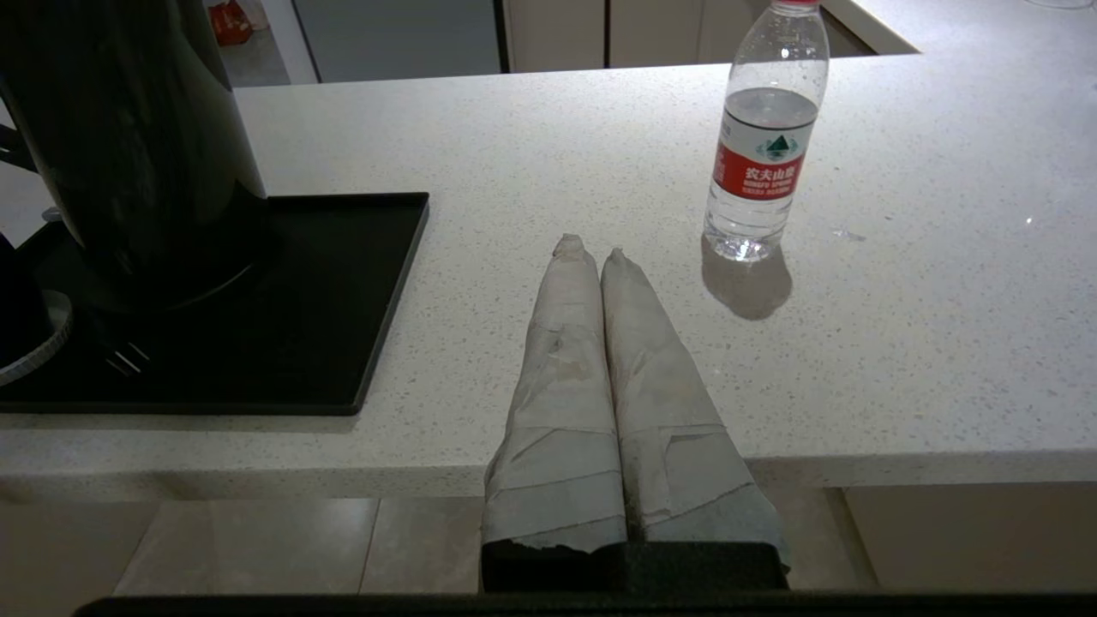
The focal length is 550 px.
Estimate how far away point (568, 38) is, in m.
1.632
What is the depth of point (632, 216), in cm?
48.3
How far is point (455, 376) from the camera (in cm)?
37.1
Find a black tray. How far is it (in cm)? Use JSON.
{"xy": [268, 350], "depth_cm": 39.3}
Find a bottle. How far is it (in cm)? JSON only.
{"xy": [782, 56], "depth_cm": 33.3}
